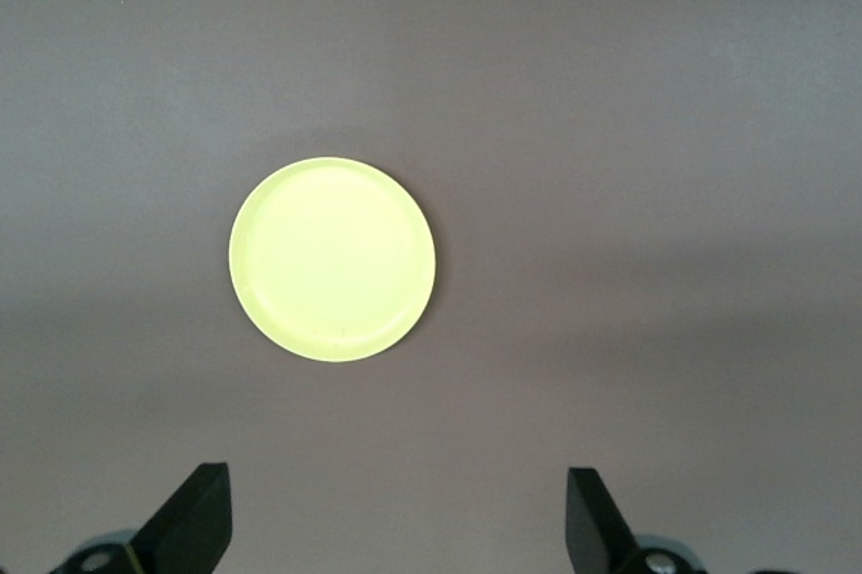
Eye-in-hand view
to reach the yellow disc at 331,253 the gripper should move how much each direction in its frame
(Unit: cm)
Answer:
8.8 cm to the left, 3.4 cm up, 37.2 cm forward
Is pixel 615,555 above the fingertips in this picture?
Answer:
no
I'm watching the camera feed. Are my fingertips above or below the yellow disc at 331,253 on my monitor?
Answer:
below
